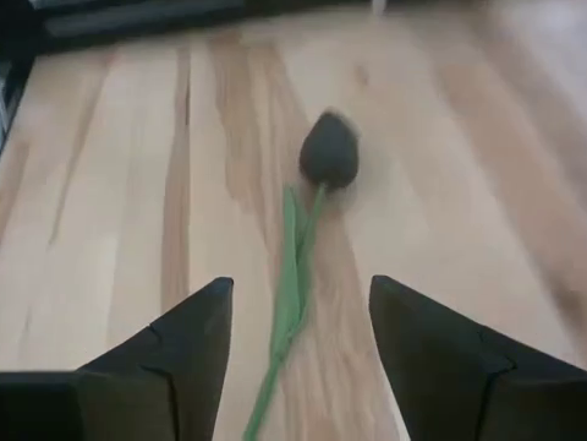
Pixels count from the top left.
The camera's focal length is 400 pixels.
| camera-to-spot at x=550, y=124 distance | 26.2 cm. |
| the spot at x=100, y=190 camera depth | 25.0 cm. |
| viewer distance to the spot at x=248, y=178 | 25.0 cm. |
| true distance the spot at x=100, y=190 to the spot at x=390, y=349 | 22.1 cm. |
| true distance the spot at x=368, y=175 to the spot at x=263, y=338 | 11.7 cm. |
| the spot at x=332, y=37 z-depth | 32.8 cm. |
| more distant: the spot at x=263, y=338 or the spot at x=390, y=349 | The spot at x=263, y=338. |
